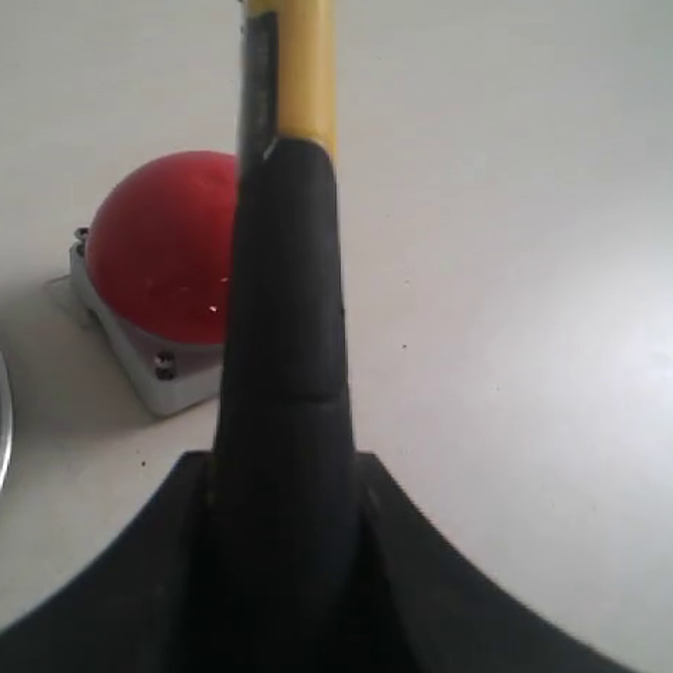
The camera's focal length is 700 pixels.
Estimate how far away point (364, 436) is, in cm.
28.8
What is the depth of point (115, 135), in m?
0.38
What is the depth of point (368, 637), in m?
0.07
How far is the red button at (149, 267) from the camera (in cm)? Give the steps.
Physical span ≈ 9.1 cm
Endpoints: (139, 395), (158, 158)
Apparent span = √((158 − 139)² + (395 − 158)²) = 238 px
Distance from the camera = focal length × physical span / apparent span = 700 × 9.1 / 238 = 26.8 cm
